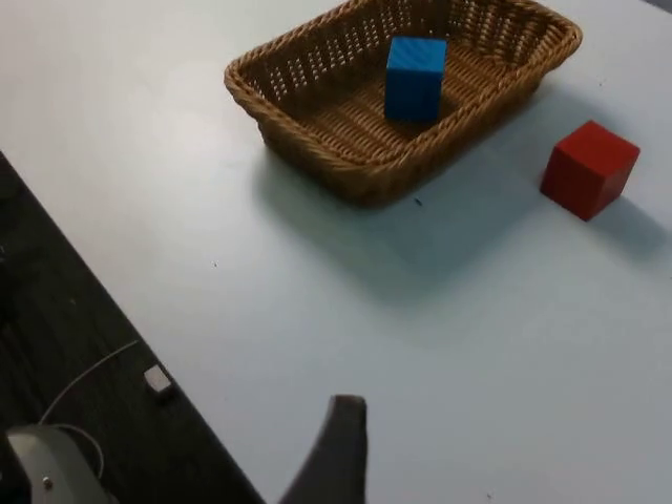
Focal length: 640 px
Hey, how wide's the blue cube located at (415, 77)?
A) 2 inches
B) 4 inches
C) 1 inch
A) 2 inches

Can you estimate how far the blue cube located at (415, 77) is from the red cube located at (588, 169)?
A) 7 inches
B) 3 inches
A) 7 inches

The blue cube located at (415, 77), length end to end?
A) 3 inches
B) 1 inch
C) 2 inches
A) 3 inches

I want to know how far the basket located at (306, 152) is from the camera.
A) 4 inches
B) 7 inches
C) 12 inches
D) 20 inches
D) 20 inches

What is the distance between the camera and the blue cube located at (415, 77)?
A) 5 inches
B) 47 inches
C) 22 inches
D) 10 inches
C) 22 inches

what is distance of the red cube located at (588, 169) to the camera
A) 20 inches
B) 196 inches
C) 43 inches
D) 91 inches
A) 20 inches

